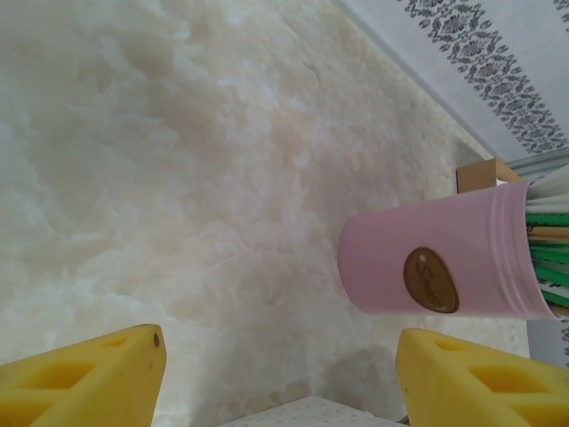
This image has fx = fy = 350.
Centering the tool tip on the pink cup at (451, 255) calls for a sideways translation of 5 inches right.
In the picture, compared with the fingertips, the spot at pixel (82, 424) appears lower.
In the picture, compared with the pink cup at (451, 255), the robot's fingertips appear lower.
